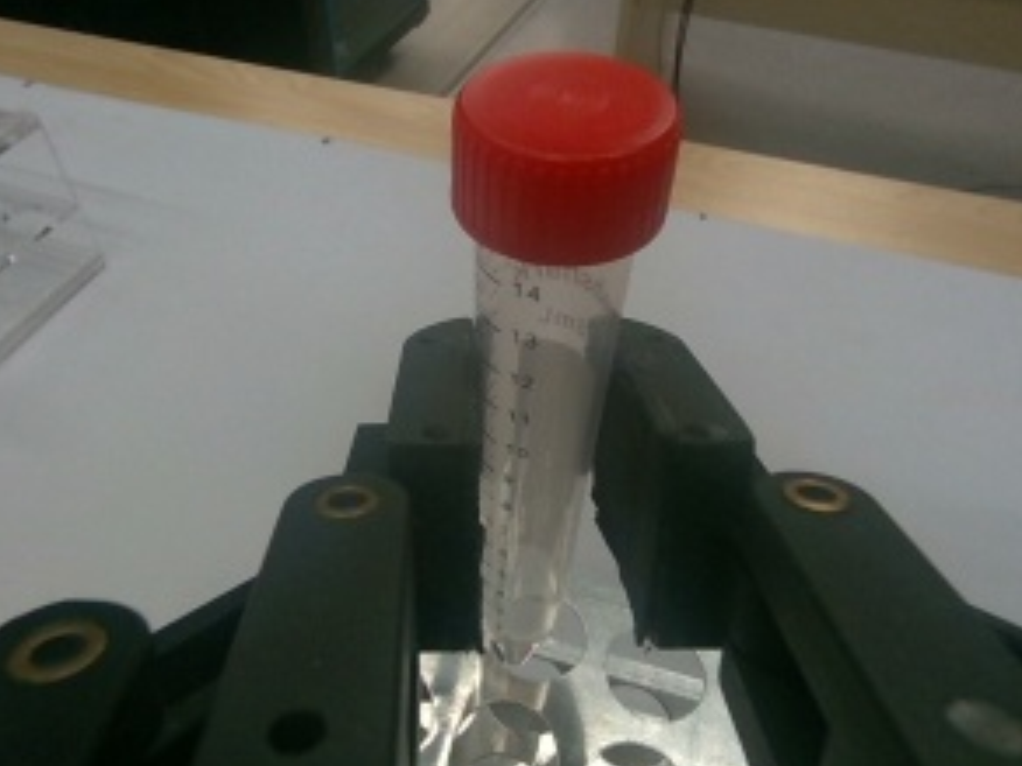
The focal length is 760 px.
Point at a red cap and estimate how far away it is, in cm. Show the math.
Location: (568, 124)
Edges: (453, 159), (673, 159)
Apparent span = 673 − 453 = 220 px
Actual span ≈ 1.8 cm
Distance from the camera = focal length × actual span ÷ apparent span = 760 × 1.8 ÷ 220 = 6.2 cm
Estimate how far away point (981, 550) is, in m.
0.244
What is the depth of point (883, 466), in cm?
26.7
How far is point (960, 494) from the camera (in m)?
0.259
